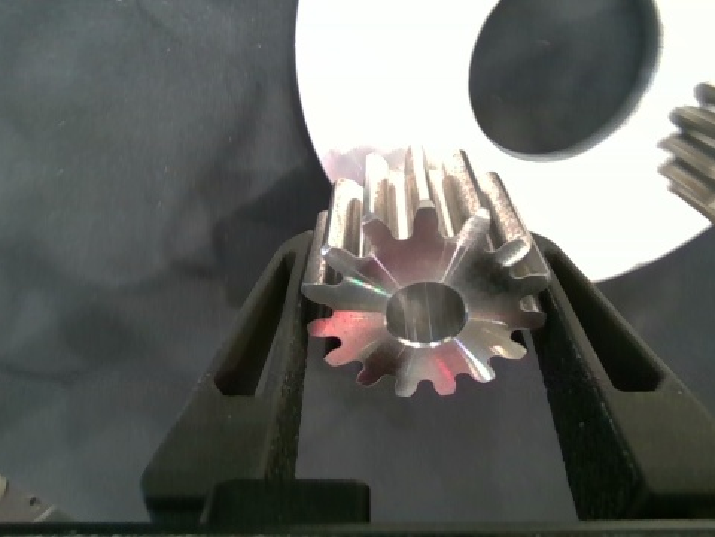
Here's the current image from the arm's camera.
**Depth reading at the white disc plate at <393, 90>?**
The white disc plate at <393, 90> sits about 12.6 cm away.

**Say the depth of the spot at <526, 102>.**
It's about 13.1 cm away.

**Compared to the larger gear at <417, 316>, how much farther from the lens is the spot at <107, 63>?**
2.8 cm behind.

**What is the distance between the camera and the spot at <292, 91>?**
About 13.2 cm from the camera.

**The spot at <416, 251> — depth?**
9.1 cm or so.

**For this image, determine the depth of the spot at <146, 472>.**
About 6.6 cm from the camera.

